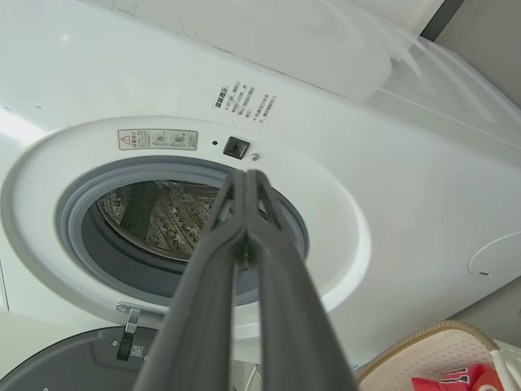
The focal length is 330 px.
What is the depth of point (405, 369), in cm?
50.4
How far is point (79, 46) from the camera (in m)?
0.262
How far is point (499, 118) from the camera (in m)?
0.467
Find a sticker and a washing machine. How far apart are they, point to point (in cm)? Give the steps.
Sticker: pixel (134, 138), depth ≈ 34.4 cm
Washing machine: pixel (107, 64), depth ≈ 27.1 cm
Difference across the image ≈ 5.6 cm
Depth difference = 34.4 - 27.1 = 7.3 cm
Total distance = √(difference across the image² + depth difference²) = √(5.6² + 7.3²) = 9.2 cm
